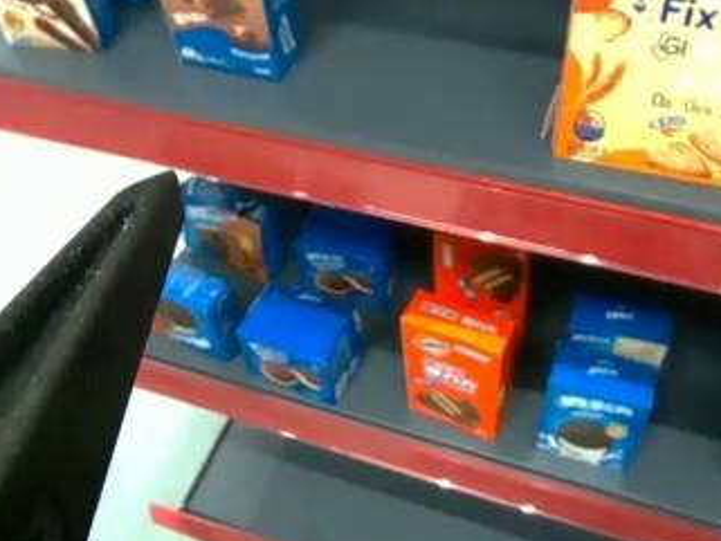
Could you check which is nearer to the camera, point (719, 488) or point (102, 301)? point (102, 301)
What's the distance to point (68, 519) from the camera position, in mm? 94
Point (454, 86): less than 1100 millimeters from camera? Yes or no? yes
